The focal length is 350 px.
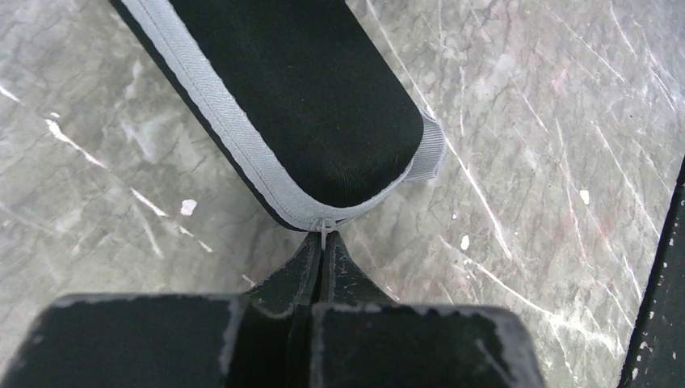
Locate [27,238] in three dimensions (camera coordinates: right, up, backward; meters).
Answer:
(-0.117, -0.016, -0.128)

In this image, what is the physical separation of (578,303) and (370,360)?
0.237 metres

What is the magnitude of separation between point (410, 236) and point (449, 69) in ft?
0.357

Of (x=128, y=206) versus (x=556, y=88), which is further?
(x=556, y=88)

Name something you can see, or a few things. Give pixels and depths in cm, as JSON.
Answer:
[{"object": "grey zip strip", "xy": [233, 137], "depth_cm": 11.5}, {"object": "umbrella", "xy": [299, 97], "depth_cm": 11.6}]

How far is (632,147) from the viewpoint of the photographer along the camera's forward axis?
0.261m

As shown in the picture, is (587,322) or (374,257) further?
(587,322)

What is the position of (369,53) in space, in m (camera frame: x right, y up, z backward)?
(0.011, 0.055, -0.135)

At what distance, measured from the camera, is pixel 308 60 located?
122 mm

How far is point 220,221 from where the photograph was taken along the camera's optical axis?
152mm

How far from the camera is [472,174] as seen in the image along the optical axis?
204mm

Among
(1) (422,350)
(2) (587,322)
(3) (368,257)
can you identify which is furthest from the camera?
(2) (587,322)

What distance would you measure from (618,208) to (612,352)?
9.7 centimetres

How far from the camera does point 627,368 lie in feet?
0.705

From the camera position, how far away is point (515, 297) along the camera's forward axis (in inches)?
7.77

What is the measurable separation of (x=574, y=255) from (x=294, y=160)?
201 mm

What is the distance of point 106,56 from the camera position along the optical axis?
5.90 inches

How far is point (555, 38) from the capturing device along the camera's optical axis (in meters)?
0.256
